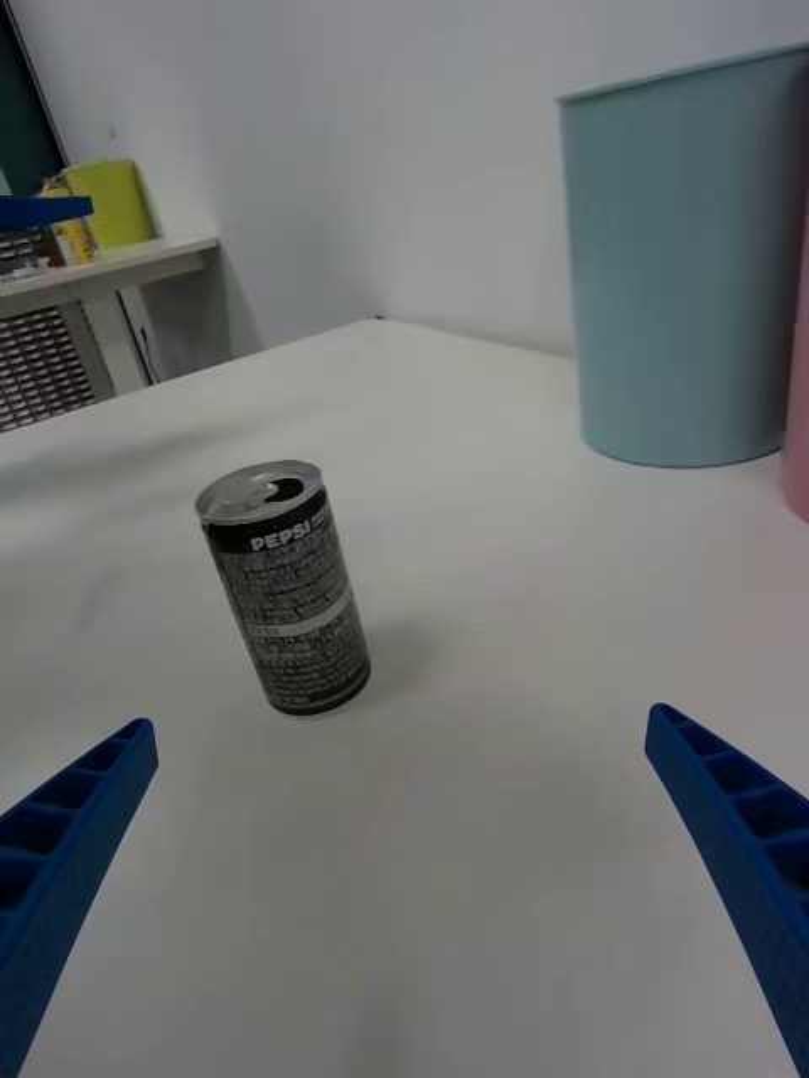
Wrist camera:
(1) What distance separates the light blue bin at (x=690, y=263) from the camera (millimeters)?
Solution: Roughly 374 millimeters
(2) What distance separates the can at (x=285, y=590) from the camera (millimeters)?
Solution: Roughly 259 millimeters
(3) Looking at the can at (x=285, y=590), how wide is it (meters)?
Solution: Roughly 0.050 meters
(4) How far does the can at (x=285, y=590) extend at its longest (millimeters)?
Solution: Roughly 112 millimeters
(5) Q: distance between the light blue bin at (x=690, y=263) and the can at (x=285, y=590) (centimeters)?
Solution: Roughly 29.8 centimeters
